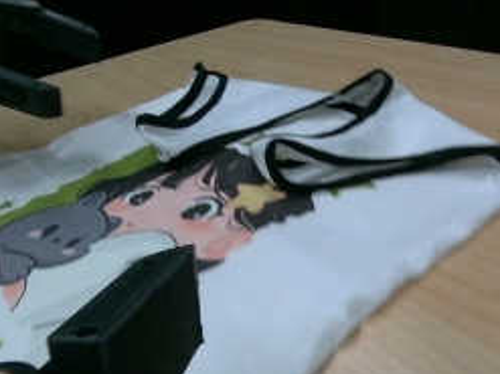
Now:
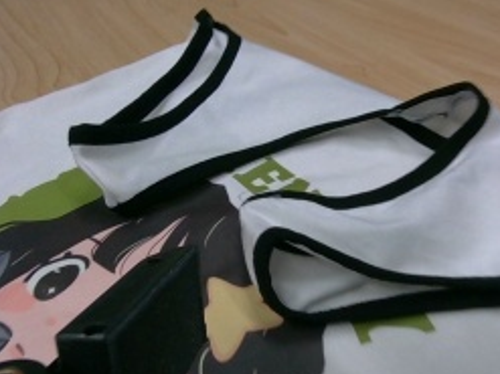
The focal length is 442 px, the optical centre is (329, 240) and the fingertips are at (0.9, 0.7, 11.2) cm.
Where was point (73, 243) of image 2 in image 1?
[145, 182]
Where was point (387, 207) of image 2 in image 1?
[338, 135]
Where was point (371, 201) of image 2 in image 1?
[328, 135]
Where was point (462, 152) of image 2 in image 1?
[380, 107]
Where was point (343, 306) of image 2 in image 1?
[321, 183]
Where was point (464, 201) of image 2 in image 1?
[385, 128]
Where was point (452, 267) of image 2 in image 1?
[383, 155]
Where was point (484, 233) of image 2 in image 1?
[400, 140]
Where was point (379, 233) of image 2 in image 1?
[336, 144]
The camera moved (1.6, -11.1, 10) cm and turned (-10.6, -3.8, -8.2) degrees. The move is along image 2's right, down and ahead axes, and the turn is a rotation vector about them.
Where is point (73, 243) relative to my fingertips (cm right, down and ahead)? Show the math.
In image 1: (145, 182)
Lens distortion: small
With the camera's turn undone = (145, 182) rotated by (10.6, 3.8, 8.2) degrees = (187, 74)
Parallax in y = 74 − 243 = -169 px
Pixels from centre = 74 − 240 = -166 px
Depth = (focal length × move down − pixels from centre × move ahead) ÷ parallax = (442 × (-11.1) − (-166) × 10) ÷ (-169) = (-4906.2 − (-1660)) ÷ (-169) = -3246.2 ÷ (-169) = 19.2 cm
Right of the camera = (x − centre x) × depth ÷ focal length = (73 − 329) × 19.2 ÷ 442 = -11.1 cm
Down from the camera = (y − centre y) × depth ÷ focal length = (243 − 240) × 19.2 ÷ 442 = 0.1 cm
Offset = (right, down, depth) − fingertips = (-11.1, 0.1, 19.2) − (0.9, 0.7, 11.2) = (-12.0, -0.6, 8.0) cm
Between the fingers? no
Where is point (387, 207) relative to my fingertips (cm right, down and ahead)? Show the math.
In image 1: (338, 135)
Lens distortion: small
With the camera's turn undone = (338, 135) rotated by (10.6, 3.8, 8.2) degrees = (391, 48)
Parallax in y = 48 − 207 = -159 px
Pixels from centre = 48 − 240 = -192 px
Depth = (focal length × move down − pixels from centre × move ahead) ÷ parallax = (442 × (-11.1) − (-192) × 10) ÷ (-159) = (-4906.2 − (-1920)) ÷ (-159) = -2986.2 ÷ (-159) = 18.8 cm
Right of the camera = (x − centre x) × depth ÷ focal length = (387 − 329) × 18.8 ÷ 442 = 2.5 cm
Down from the camera = (y − centre y) × depth ÷ focal length = (207 − 240) × 18.8 ÷ 442 = -1.4 cm
Offset = (right, down, depth) − fingertips = (2.5, -1.4, 18.8) − (0.9, 0.7, 11.2) = (1.6, -2.1, 7.6) cm
Between the fingers? no
